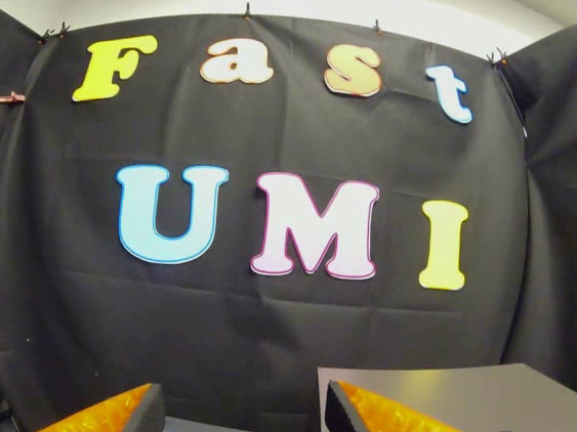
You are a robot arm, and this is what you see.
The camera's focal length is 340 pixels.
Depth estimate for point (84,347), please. around 0.764 m
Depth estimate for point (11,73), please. around 0.800 m
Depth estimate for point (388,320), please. around 0.867 m
